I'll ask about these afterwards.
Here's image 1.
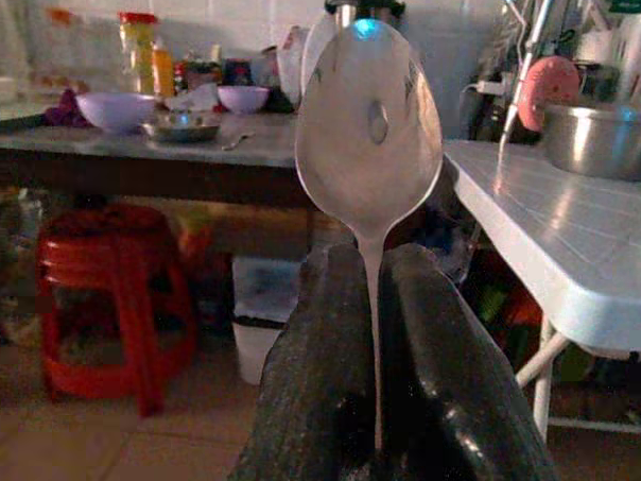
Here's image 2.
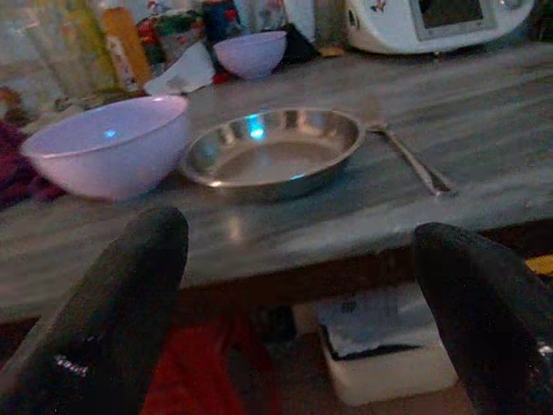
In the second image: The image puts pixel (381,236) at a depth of twenty-two centimetres.
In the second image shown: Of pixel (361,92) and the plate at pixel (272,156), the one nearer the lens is the plate at pixel (272,156).
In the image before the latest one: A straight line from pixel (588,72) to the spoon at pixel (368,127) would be one hundred centimetres long.
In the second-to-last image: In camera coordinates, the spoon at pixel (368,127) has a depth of twelve centimetres.
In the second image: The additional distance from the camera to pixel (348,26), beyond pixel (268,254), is thirty-nine centimetres.
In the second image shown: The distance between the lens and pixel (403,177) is twenty-six centimetres.
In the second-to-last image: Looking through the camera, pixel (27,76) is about one hundred thirty-two centimetres away.
